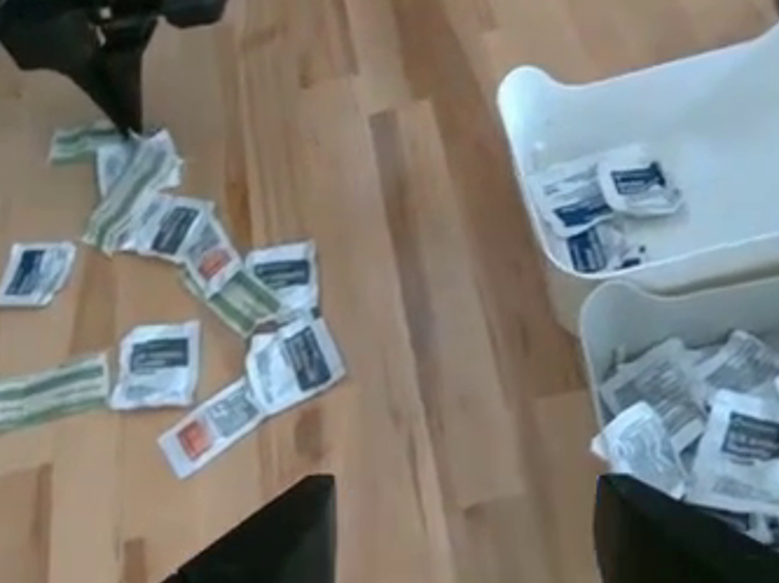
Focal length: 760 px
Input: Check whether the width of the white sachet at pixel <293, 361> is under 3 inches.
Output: Yes
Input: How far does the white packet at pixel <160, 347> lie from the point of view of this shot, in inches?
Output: 18.1 inches
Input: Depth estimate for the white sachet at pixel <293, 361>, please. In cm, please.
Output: 43.8 centimetres
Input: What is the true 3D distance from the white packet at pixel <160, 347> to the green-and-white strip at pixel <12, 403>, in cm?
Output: 9.8 centimetres
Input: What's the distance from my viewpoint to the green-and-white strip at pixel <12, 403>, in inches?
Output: 18.2 inches
